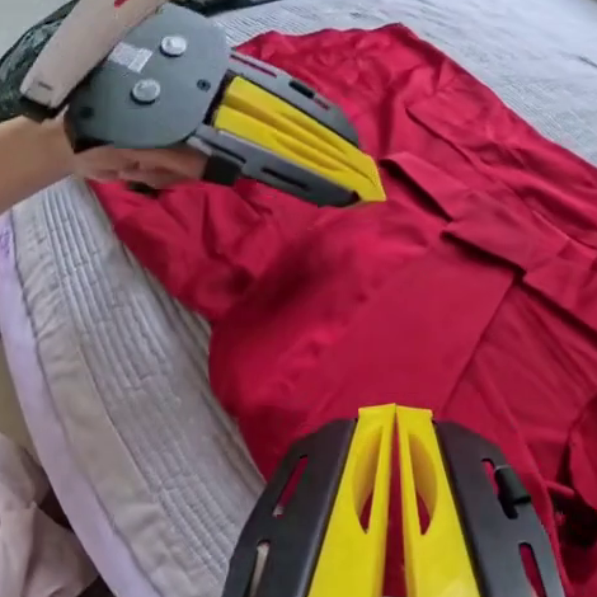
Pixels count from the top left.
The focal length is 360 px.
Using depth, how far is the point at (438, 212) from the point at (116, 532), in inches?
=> 13.6
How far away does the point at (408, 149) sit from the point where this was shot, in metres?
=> 0.330
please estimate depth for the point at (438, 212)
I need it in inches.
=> 11.2
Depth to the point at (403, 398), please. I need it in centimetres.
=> 20.5
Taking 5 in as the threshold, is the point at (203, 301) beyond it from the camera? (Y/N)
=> Y
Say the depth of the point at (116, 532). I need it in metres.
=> 0.205
